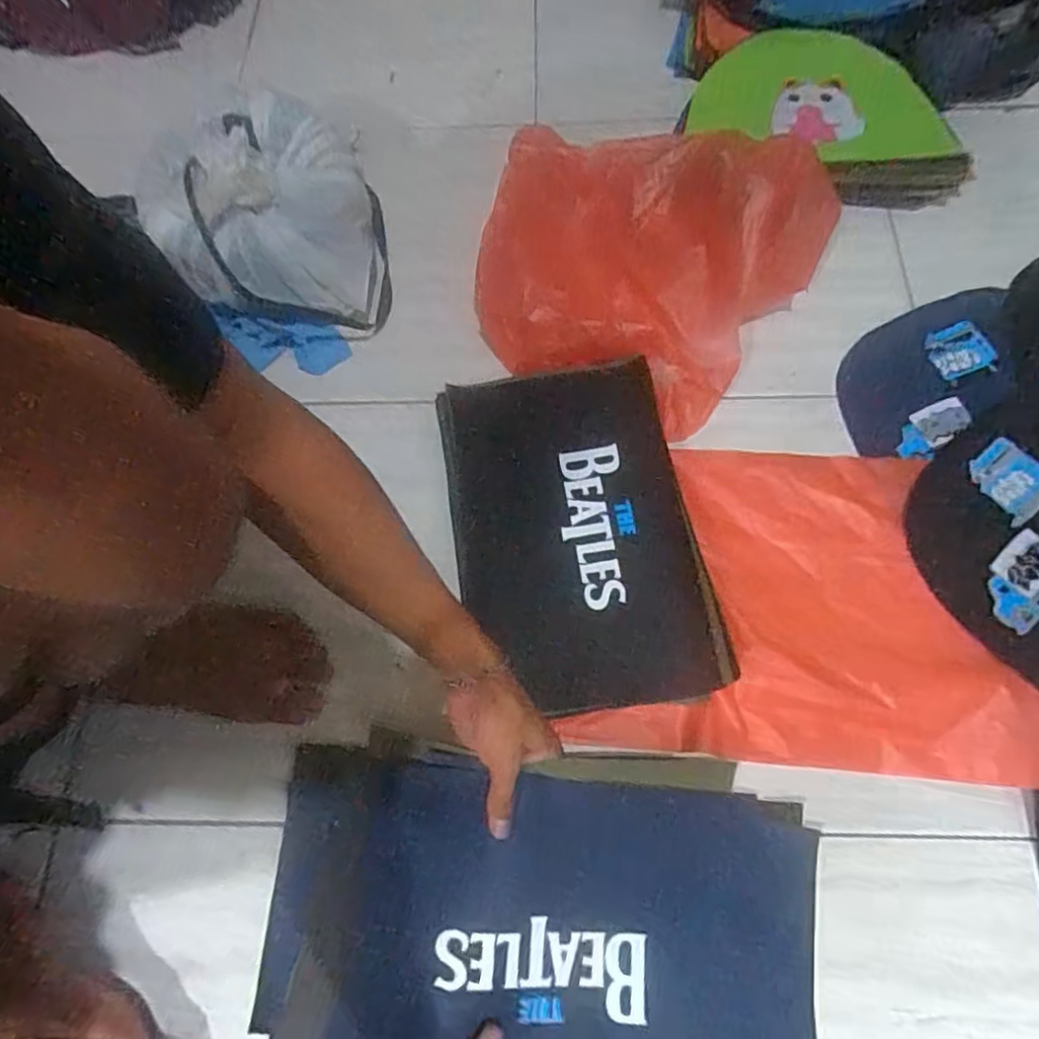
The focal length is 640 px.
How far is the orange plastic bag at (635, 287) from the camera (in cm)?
64.0
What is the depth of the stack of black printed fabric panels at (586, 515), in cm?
59.7
